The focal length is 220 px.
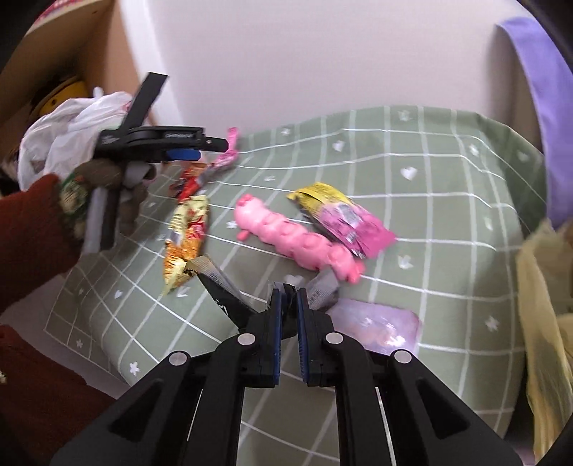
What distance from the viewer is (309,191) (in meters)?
0.237

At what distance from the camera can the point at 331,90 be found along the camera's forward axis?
0.267 m

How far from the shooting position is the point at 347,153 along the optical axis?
0.871 feet

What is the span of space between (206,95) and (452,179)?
429 mm

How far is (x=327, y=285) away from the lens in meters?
0.163

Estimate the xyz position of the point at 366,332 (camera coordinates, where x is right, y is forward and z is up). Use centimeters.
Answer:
(5.8, 14.3, -6.6)

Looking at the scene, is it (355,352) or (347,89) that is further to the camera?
(347,89)

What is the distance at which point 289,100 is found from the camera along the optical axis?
0.998 feet

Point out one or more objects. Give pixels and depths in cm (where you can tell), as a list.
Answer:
- orange-gold wrapper [186,233]: 22.8 cm
- pink plastic strip [297,240]: 19.4 cm
- purple cloth [544,108]
- green checked tablecloth [430,172]: 19.2 cm
- cardboard box [72,47]
- yellow-pink wrapper [340,215]: 20.3 cm

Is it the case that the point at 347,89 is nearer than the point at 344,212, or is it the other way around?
the point at 344,212

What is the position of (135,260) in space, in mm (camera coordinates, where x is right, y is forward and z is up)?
(-203, 249, -27)

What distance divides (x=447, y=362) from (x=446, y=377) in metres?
0.012

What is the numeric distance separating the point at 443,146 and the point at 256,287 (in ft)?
0.849

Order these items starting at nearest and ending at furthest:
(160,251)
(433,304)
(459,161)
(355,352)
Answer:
(355,352), (433,304), (459,161), (160,251)

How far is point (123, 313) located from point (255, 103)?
374 mm

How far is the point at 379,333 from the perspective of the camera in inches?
5.51

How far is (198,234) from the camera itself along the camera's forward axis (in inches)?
9.16

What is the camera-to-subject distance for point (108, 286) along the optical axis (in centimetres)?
22.5
